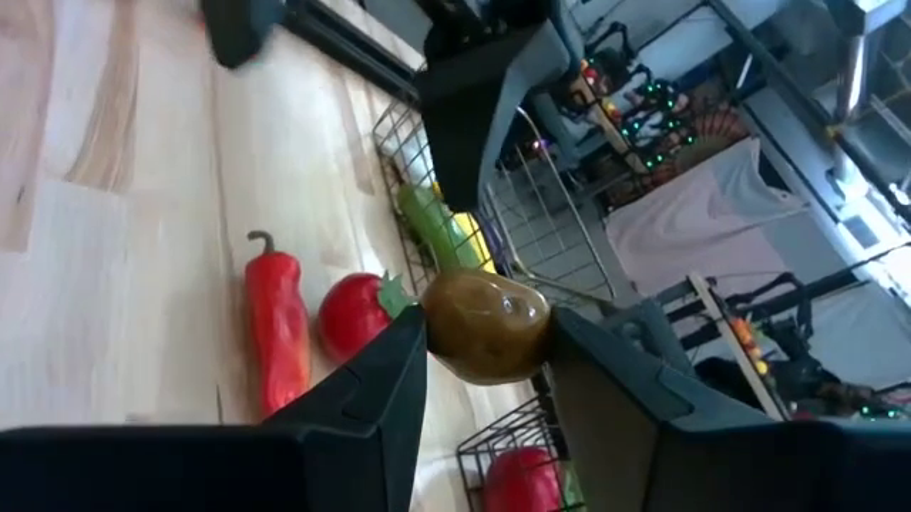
Input: How far is the tomato near <523, 484> laterally from where the fingertips are?
(1) left by 4.2 cm (2) right by 4.2 cm
Output: 2
Input: How far is the long red pepper near <274, 270> laterally from where the fingertips are?
(1) right by 12.1 cm (2) left by 12.1 cm
Output: 2
Input: How far is the green cucumber near <429, 215> laterally from where the fingertips are?
(1) left by 3.4 cm (2) right by 3.4 cm
Output: 1
